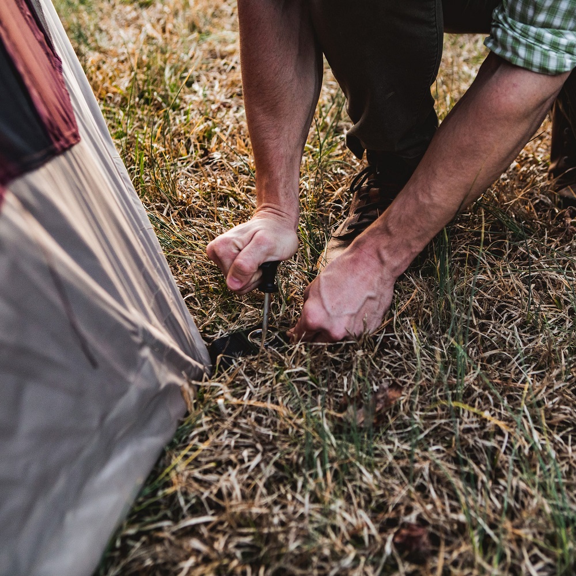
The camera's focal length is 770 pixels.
Prompt: Depth estimate for the brown fallen leaf located at (374, 405), please. Give it in centimeters.
Response: 84.2 centimetres, roughly.

